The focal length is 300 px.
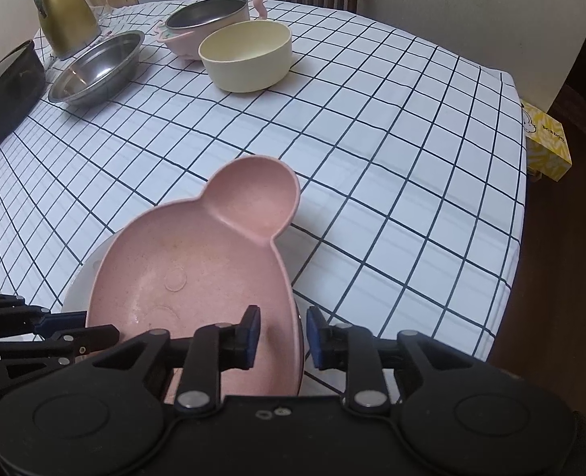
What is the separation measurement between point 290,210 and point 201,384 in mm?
122

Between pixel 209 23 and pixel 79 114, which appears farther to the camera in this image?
pixel 79 114

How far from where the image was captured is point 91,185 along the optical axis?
29.5 centimetres

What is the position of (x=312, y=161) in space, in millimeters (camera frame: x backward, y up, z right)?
(-279, 73, 19)

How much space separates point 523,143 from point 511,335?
846 mm

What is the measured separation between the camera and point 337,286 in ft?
0.75

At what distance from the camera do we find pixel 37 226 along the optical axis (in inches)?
11.01

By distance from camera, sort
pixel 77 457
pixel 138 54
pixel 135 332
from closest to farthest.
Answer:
pixel 77 457 < pixel 135 332 < pixel 138 54

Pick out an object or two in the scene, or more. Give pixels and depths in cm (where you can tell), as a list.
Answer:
- pink pot (205, 19)
- black pot (2, 89)
- cream bowl (247, 55)
- gold kettle (66, 13)
- steel bowl (96, 67): 40.0 cm

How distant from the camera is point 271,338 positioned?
145mm

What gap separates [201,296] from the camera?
0.590 ft

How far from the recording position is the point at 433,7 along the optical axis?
735 millimetres

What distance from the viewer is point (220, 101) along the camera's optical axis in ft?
1.08

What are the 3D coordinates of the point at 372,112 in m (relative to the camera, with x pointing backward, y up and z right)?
(-0.305, 0.140, 0.089)

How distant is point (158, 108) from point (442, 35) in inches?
40.92

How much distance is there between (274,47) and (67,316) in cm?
37.7

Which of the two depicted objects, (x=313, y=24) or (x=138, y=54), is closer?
(x=138, y=54)

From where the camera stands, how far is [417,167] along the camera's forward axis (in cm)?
27.0
